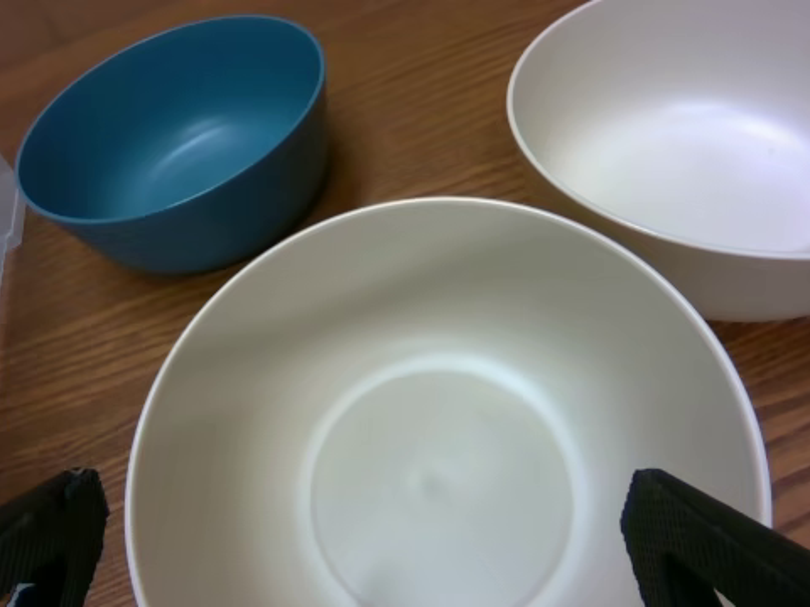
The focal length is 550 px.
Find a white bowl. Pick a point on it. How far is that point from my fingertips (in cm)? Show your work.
Where the fingertips would meet: pixel (355, 502), depth ≈ 9.5 cm
White bowl: pixel (431, 380), depth ≈ 22.6 cm
Forward = object depth - fingertip depth = 22.6 - 9.5 = 13.1 cm
Right of the fingertips ≈ 3.1 cm
Down from the fingertips ≈ -0.2 cm
Total distance = √(forward² + right² + down²) = √(13.1² + 3.1² + (-0.2)²) = 13.5 cm
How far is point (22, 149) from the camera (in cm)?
28.1
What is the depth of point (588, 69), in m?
0.27
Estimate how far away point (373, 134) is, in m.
0.33
